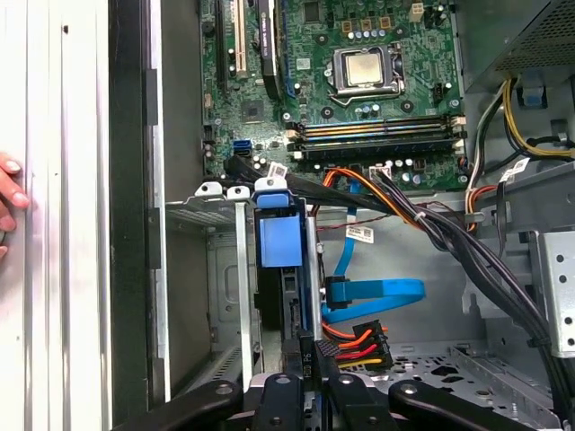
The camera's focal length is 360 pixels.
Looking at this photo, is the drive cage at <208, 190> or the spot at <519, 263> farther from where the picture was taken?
The more distant is the spot at <519, 263>.
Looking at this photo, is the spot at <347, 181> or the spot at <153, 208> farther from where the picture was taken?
The more distant is the spot at <347, 181>.
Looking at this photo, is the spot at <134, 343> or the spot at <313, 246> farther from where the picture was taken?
The more distant is the spot at <313, 246>.
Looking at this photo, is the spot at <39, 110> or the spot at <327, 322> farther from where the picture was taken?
The more distant is the spot at <39, 110>.
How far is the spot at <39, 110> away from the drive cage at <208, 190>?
Around 12.4 inches, point to point.
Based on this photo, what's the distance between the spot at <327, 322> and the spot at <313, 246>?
Roughly 2.9 inches in a straight line.
